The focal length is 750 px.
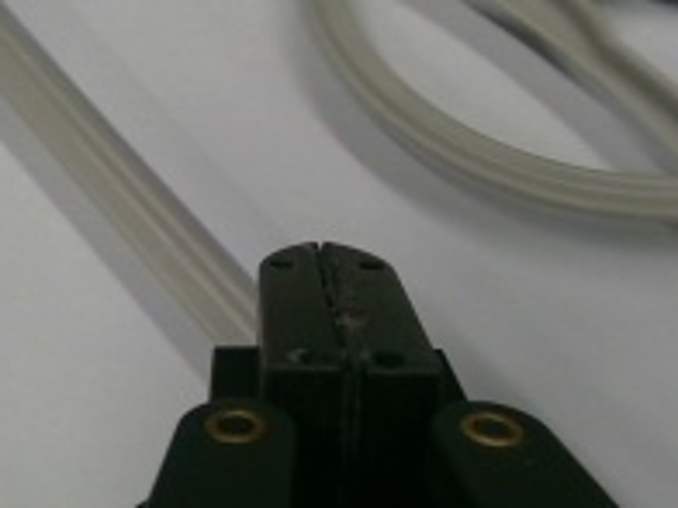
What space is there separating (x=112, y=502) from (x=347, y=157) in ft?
0.285

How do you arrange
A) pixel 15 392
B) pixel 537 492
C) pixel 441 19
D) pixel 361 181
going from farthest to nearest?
pixel 441 19, pixel 361 181, pixel 15 392, pixel 537 492

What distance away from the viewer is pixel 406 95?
0.563 feet

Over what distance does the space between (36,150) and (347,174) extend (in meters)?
0.072

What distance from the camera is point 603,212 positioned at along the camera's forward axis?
16.3cm

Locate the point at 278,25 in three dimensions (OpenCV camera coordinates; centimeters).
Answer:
(-1.5, -5.6, 18.4)

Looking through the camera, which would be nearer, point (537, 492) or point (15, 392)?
point (537, 492)

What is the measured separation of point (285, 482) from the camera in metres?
0.062

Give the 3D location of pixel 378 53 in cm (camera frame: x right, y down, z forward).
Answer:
(0.9, -4.7, 18.0)

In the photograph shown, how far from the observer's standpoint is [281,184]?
0.165m

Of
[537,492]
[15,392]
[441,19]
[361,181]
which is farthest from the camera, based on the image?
[441,19]

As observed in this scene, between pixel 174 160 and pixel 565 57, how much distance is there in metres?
0.094

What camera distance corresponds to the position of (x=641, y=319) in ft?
0.507

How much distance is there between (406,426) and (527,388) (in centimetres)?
7.8

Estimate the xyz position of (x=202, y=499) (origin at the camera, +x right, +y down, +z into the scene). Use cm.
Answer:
(-1.1, 2.0, 5.9)

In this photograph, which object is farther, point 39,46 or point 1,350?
point 39,46

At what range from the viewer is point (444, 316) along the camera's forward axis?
0.503 feet

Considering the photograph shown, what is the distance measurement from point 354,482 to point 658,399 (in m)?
0.093

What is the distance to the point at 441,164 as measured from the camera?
0.167m

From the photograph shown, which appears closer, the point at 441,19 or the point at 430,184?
the point at 430,184

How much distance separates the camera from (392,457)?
7.5 cm

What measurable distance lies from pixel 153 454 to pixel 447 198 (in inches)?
3.16

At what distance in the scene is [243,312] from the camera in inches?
5.76
